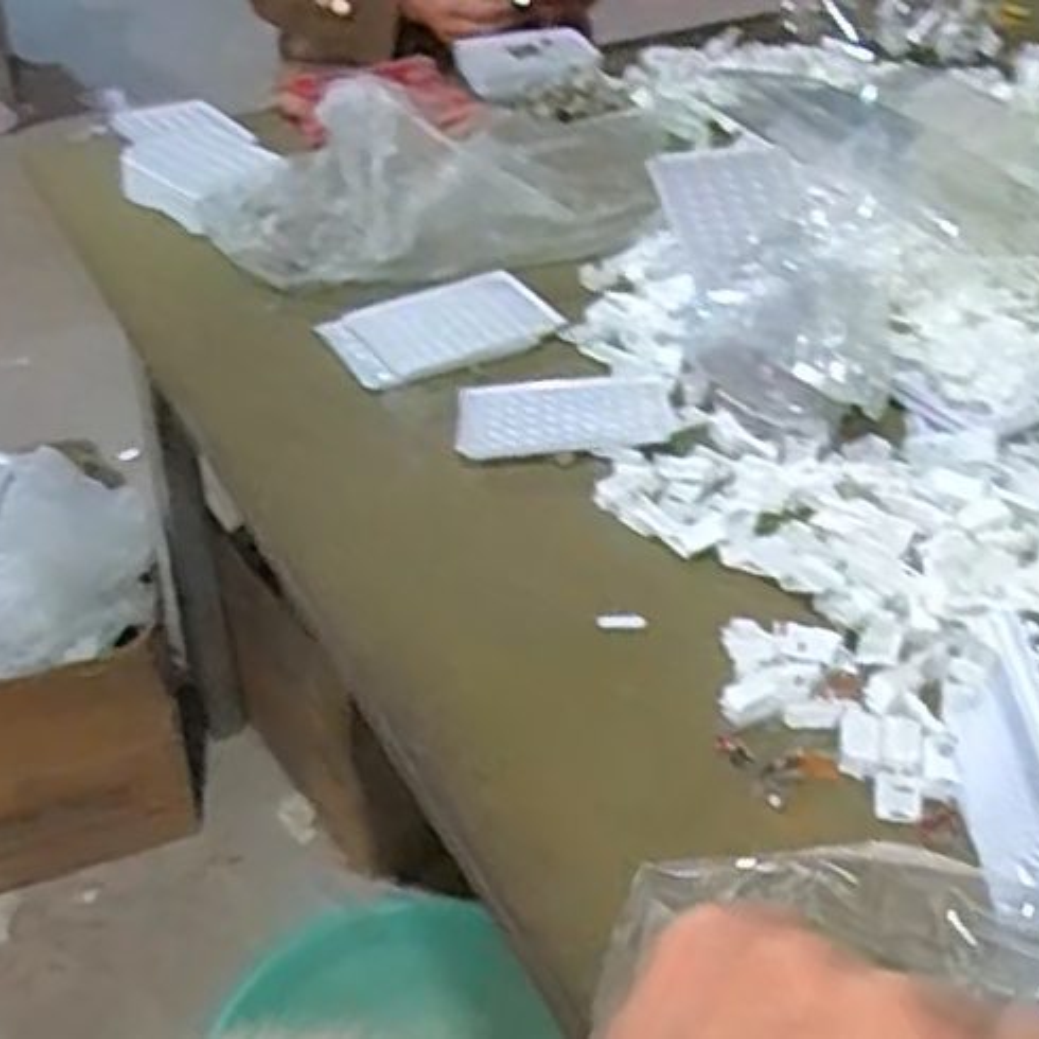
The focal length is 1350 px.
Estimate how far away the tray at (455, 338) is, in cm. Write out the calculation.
Opposite edges: (339, 357), (545, 301)
Physical size ~ 14.8 cm
Size in the image = sqrt((545 - 339)**2 + (357 - 301)**2) = 213 px
Distance = focal length * physical size / size in the image = 1350 * 14.8 / 213 = 93.8 cm
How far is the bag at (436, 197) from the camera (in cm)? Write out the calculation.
Opposite edges: (207, 215), (656, 194)
Physical size ~ 34.8 cm
Size in the image = sqrt((656 - 207)**2 + (215 - 194)**2) = 449 px
Distance = focal length * physical size / size in the image = 1350 * 34.8 / 449 = 104.6 cm
